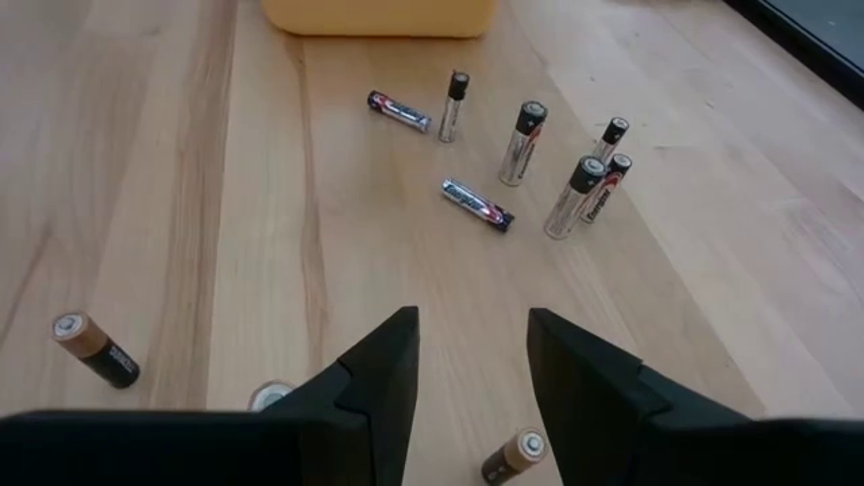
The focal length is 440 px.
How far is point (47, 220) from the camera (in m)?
0.196
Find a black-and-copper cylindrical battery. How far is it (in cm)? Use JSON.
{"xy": [76, 331], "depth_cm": 12.8}
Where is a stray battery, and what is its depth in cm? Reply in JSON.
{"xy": [385, 105], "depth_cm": 27.5}
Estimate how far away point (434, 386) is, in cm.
17.8
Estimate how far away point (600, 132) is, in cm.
30.6
